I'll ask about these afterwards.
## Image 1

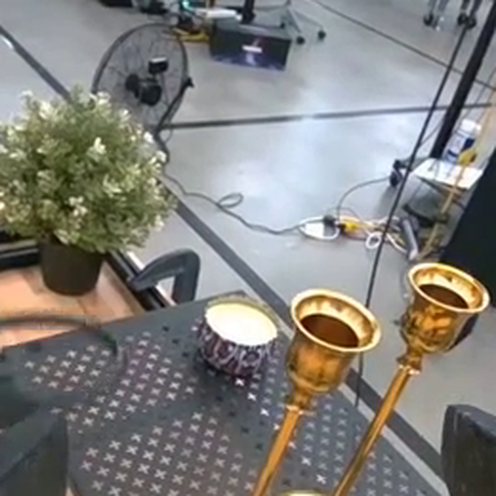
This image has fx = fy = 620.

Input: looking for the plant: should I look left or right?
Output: Left
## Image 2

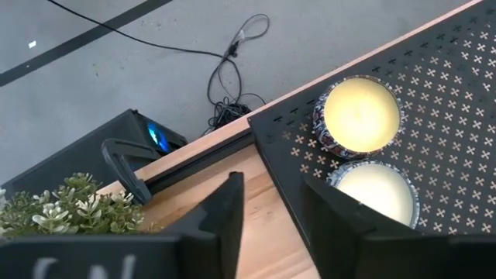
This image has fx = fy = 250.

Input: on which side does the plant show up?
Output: Left
